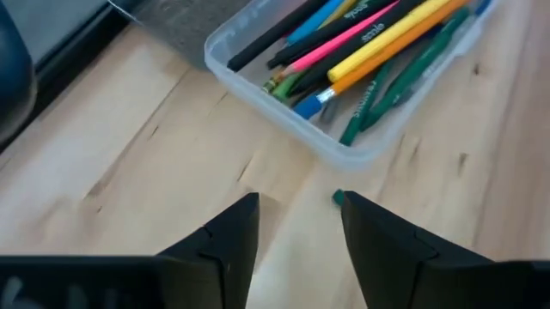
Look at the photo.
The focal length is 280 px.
After turning this image 90 degrees to the right, is the green marker near (375, 85) in the top or bottom half?
bottom

To get the green marker near (375, 85) centred in the shot as soon as possible, should the camera turn left or right?
right

